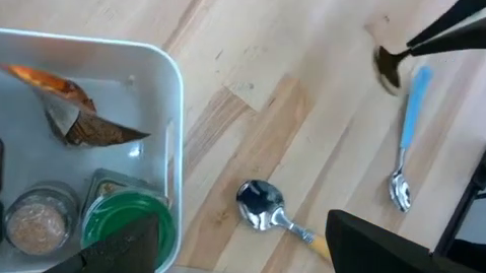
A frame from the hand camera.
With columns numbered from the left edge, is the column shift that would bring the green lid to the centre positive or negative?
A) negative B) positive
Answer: B)
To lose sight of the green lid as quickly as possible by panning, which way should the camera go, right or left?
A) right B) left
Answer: A)
